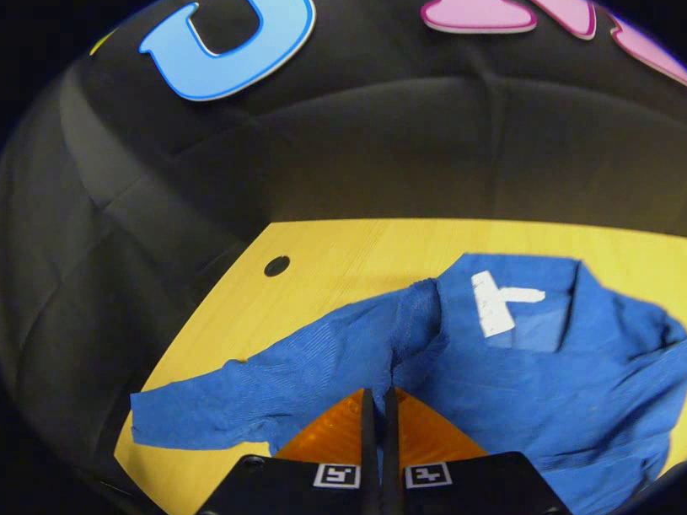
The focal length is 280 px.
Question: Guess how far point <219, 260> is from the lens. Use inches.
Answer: 30.1in

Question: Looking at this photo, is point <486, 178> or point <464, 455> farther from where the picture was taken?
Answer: point <486, 178>

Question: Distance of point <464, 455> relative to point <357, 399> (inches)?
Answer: 2.5in

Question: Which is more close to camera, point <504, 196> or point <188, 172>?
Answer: point <504, 196>

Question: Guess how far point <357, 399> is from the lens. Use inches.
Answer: 4.5in

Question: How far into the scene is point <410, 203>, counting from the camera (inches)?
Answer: 16.4in

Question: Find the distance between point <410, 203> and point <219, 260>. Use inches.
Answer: 23.8in

